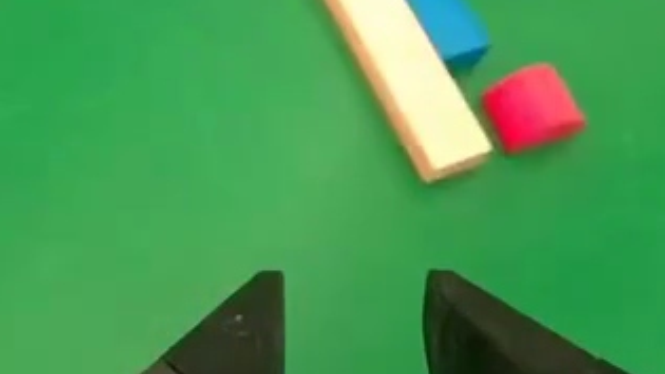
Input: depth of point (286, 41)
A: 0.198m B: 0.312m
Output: B
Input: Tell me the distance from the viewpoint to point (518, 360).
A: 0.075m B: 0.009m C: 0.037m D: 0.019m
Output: A
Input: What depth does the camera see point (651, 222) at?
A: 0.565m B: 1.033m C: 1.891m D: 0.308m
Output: D
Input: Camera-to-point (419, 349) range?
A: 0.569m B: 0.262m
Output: B
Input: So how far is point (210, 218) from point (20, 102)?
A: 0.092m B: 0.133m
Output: A
